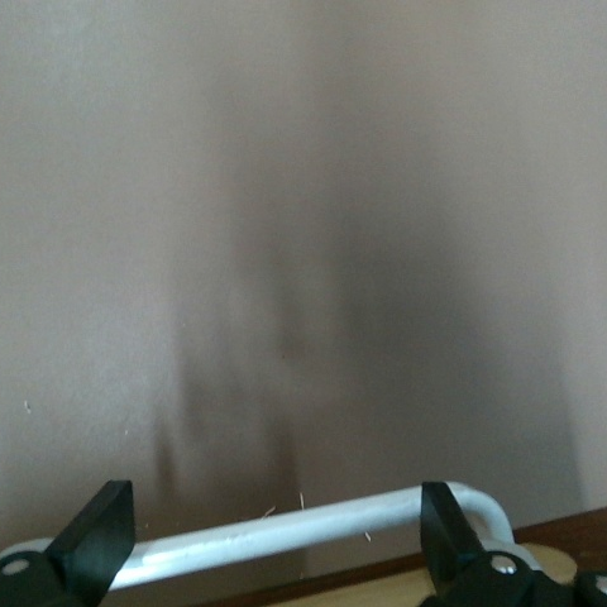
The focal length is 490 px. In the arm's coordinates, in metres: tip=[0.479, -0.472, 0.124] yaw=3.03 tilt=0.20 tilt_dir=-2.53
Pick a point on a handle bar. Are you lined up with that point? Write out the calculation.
Handle bar: at (305, 531)
Spot straight below the gripper: (259, 422)
Gap right in the picture ≈ 0.008 m
Gap up in the picture ≈ -0.010 m
Picture right, in the arm's axes = (cos(yaw), sin(yaw)) = (cos(3.03), sin(3.03)) = (-0.994, 0.111)
Picture up, in the arm's axes = (-sin(yaw), cos(yaw)) = (-0.111, -0.994)
Move = gap right × picture right + gap up × picture up = 0.008 × (-0.994, 0.111) + (-0.010) × (-0.111, -0.994) = (-0.007, 0.011) m
New position = tip + move = (0.479, -0.472) + (-0.007, 0.011) = (0.472, -0.461) m
Distance to move = √((-0.007)² + 0.011²) = 0.013 m
Lined up (within 0.02 m)? 0.013 < 0.02, so yes
